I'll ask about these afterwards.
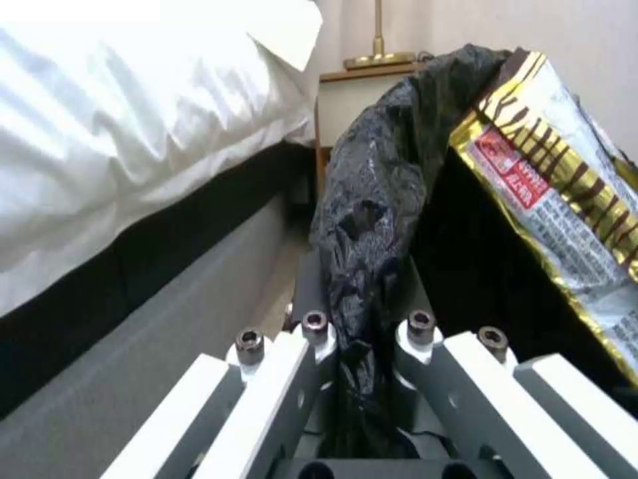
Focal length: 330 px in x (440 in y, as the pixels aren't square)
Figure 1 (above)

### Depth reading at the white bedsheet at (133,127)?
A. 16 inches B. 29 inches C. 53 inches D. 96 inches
A

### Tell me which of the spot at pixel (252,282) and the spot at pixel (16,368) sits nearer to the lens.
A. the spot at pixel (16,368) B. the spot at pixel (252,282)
A

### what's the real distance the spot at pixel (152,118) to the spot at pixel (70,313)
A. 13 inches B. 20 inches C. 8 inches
C

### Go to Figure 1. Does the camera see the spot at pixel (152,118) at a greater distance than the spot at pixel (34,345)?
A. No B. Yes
B

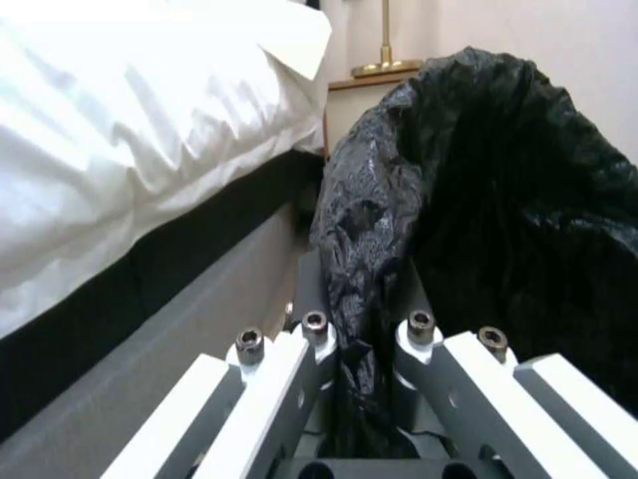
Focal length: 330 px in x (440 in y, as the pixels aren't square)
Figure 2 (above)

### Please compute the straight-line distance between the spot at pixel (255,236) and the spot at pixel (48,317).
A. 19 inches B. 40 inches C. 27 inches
A

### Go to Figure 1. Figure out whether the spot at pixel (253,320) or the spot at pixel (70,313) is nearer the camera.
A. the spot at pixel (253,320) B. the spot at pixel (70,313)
B

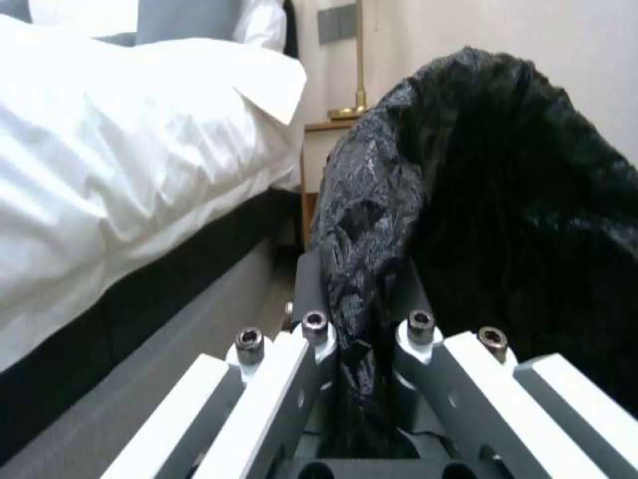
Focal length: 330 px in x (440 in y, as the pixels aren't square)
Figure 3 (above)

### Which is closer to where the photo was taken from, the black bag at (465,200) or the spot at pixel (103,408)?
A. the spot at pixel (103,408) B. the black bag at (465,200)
B

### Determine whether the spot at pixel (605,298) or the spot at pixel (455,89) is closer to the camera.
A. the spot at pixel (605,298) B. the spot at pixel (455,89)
B

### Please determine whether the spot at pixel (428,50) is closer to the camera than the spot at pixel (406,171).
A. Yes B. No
B

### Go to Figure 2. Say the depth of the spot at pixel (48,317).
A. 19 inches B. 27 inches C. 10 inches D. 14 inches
D

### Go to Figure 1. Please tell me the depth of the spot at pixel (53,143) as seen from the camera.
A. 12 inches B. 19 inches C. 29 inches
A

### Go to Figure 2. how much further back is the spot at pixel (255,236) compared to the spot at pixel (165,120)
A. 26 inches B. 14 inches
B

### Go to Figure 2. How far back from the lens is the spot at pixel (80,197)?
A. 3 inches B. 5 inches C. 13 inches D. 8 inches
C

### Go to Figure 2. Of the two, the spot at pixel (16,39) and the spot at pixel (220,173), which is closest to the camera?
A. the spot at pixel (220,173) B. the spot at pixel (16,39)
B

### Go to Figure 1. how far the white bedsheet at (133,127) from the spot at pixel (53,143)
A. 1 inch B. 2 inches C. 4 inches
C

